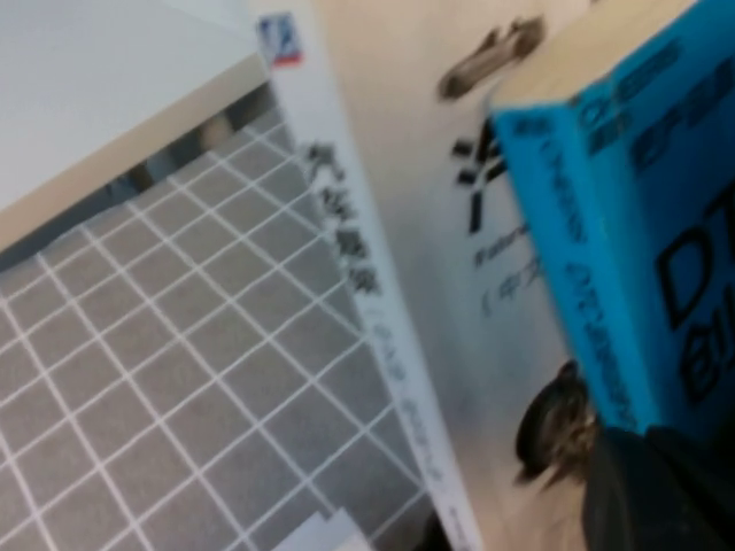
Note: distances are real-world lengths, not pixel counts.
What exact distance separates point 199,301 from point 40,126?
1.213 ft

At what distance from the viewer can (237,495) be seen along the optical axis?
1.223ft

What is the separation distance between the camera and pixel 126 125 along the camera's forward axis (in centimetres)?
69.3

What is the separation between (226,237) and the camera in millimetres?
528

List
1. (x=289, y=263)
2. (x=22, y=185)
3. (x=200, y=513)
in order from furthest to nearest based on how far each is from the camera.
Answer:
(x=22, y=185) → (x=289, y=263) → (x=200, y=513)

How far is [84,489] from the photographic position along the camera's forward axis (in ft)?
1.30

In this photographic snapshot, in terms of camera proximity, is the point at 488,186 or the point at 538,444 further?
the point at 538,444

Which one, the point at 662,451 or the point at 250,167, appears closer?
the point at 662,451

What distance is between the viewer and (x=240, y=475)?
381 mm

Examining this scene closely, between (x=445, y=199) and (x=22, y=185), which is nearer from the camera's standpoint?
(x=445, y=199)

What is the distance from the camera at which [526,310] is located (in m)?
0.18

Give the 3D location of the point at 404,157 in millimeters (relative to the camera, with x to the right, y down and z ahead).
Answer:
(8, -28, 145)

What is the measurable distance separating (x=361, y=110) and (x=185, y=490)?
30.2 centimetres

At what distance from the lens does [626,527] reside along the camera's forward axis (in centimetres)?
9.2

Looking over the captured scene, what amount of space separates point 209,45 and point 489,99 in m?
0.68

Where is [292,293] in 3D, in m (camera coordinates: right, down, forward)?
(-0.049, 0.002, 0.471)

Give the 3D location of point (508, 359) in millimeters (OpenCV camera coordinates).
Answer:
(38, 19, 185)

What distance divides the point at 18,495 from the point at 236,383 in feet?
0.45

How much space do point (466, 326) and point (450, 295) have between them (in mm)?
11

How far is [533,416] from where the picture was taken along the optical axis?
199mm

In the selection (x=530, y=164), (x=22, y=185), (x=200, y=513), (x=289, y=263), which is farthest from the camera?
(x=22, y=185)

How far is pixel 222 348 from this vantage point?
450 millimetres

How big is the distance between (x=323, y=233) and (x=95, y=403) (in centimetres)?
19.0
